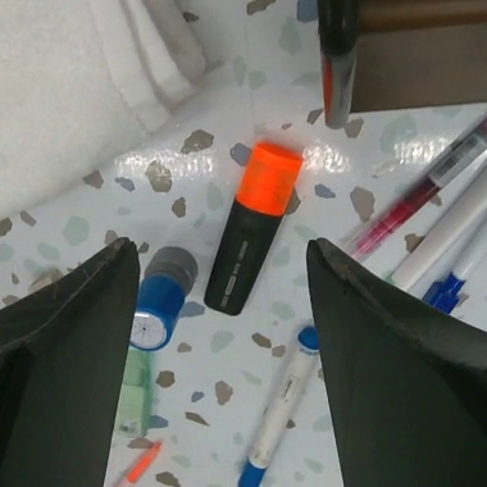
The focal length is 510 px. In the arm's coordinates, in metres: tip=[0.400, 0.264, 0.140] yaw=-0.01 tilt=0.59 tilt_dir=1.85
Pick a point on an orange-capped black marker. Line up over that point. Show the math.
Orange-capped black marker: pixel (264, 191)
Going straight down, the gripper lands at: (264, 158)
Offset right in the picture ≈ 0.001 m
Offset up in the picture ≈ -0.017 m
Picture right, in the arm's axes = (cos(yaw), sin(yaw)) = (cos(-0.01), sin(-0.01)) = (1.000, -0.010)
Picture up, in the arm's axes = (-sin(yaw), cos(yaw)) = (0.010, 1.000)
Move = offset right × picture right + offset up × picture up = 0.001 × (1.000, -0.010) + (-0.017) × (0.010, 1.000) = (0.001, -0.017) m
Goal = tip + move = (0.400, 0.264) + (0.001, -0.017) = (0.401, 0.247) m
Length of the move = √(0.001² + (-0.017)²) = 0.017 m
Lined up before the move (within 0.02 m)? 0.017 < 0.02, so yes
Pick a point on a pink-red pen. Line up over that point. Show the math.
Pink-red pen: pixel (473, 144)
Going straight down, the gripper lands at: (264, 158)
Offset right in the picture ≈ 0.100 m
Offset up in the picture ≈ 0.010 m
Picture right, in the arm's axes = (cos(yaw), sin(yaw)) = (cos(-0.01), sin(-0.01)) = (1.000, -0.010)
Picture up, in the arm's axes = (-sin(yaw), cos(yaw)) = (0.010, 1.000)
Move = offset right × picture right + offset up × picture up = 0.100 × (1.000, -0.010) + 0.010 × (0.010, 1.000) = (0.100, 0.009) m
Goal = tip + move = (0.400, 0.264) + (0.100, 0.009) = (0.500, 0.273) m
Length of the move = √(0.100² + 0.009²) = 0.100 m
Lined up before the move (within 0.02 m)? 0.100 ≥ 0.02, so no
